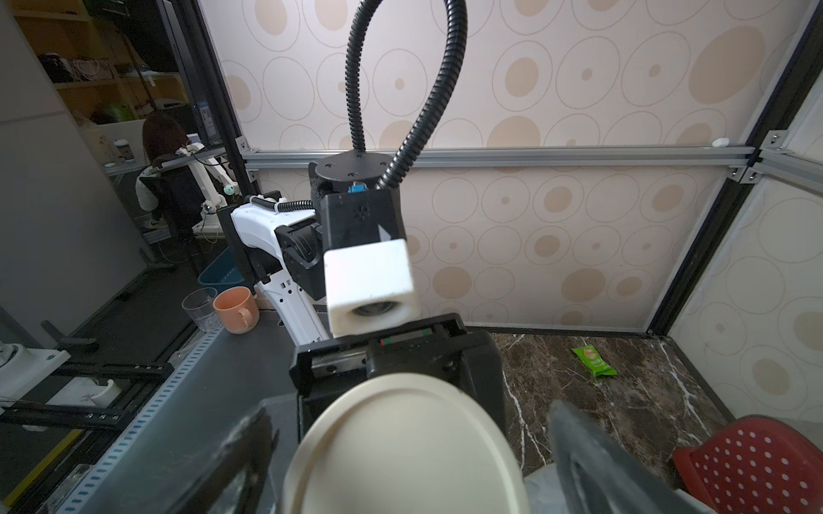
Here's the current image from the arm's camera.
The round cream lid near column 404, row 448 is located 0.8 cm from the end effector's fingertips.
